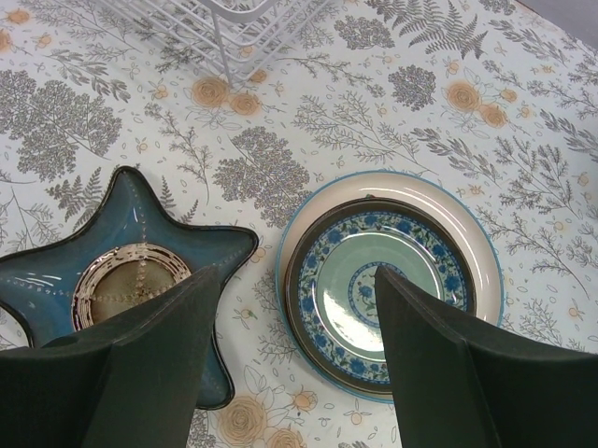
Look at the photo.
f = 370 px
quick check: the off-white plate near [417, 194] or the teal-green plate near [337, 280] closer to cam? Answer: The teal-green plate
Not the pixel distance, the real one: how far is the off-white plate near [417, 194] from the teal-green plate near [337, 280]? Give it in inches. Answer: 4.8 in
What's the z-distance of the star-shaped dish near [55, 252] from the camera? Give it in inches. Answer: 11.9 in
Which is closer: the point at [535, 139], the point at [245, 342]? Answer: The point at [245, 342]
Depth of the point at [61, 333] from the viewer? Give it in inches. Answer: 11.7 in
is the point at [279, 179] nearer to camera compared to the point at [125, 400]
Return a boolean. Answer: False
